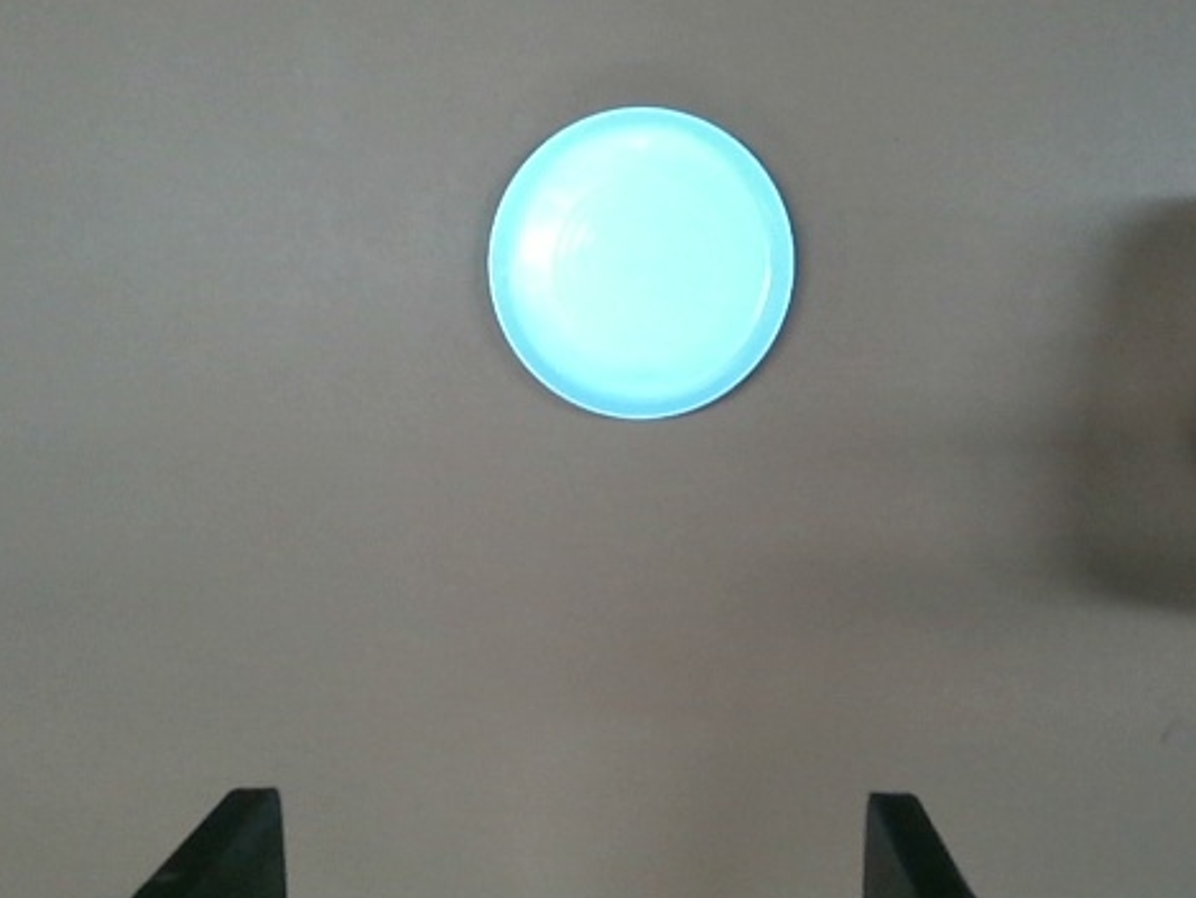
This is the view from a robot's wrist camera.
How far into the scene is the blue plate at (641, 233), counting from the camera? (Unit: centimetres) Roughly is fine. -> 61 centimetres
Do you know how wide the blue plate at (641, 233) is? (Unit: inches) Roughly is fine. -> 7 inches
